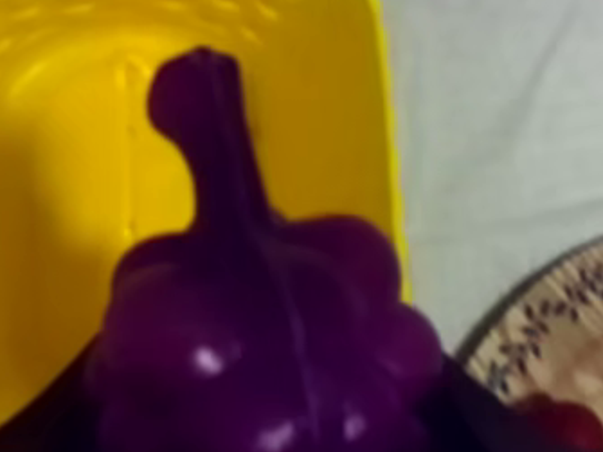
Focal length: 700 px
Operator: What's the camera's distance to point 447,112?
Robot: 14.7in
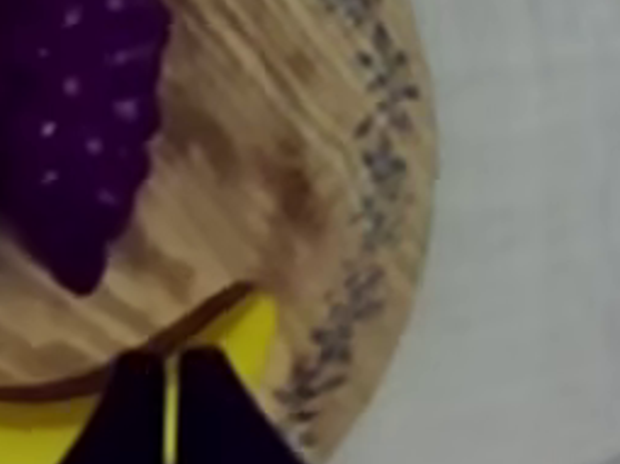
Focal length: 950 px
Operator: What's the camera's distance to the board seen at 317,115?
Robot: 13.1in
